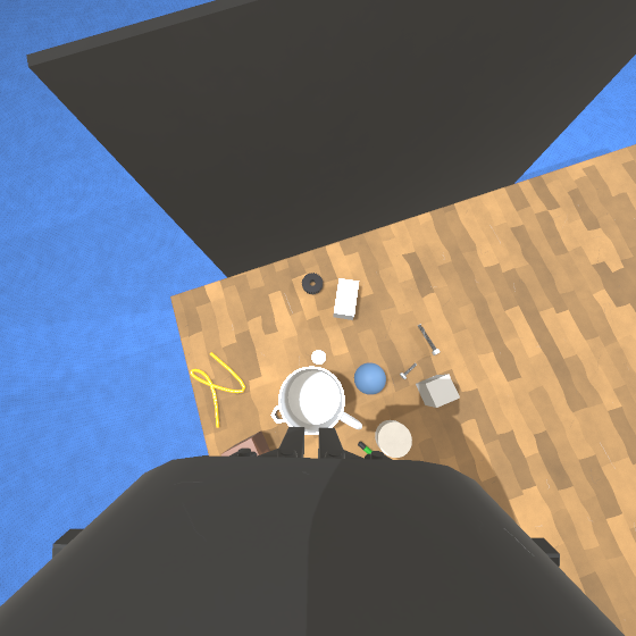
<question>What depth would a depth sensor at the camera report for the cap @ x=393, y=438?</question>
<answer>46 cm.</answer>
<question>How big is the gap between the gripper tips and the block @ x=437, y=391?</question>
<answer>36 cm.</answer>
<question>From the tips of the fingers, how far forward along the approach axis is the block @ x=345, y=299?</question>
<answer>36 cm.</answer>
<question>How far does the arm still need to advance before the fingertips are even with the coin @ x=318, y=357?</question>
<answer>37 cm.</answer>
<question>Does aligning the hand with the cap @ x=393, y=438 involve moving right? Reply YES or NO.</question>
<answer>YES.</answer>
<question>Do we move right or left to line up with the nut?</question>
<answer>Left.</answer>
